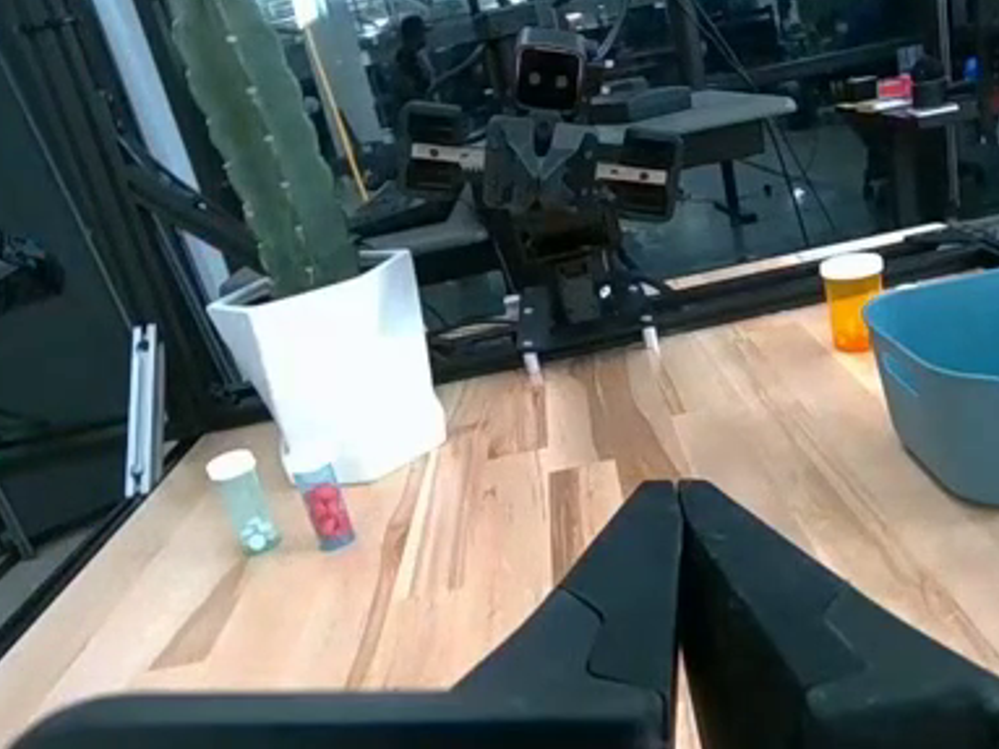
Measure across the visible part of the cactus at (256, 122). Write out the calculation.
Real size ~ 6.4 cm
Endpoints: (214, 140), (304, 104)
Size in pixels = sqrt((304 - 214)**2 + (140 - 104)**2) = 97 px
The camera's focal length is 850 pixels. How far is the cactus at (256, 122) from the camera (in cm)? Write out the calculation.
Depth = focal length * real size / size in pixels = 850 * 6.4 / 97 = 56.1 cm
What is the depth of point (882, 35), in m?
3.496
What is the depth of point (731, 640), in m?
0.075
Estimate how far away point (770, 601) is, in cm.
7.1
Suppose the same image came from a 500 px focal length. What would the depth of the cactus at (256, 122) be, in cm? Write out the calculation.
Depth = focal length * real size / size in pixels = 500 * 6.4 / 97 = 33.0 cm
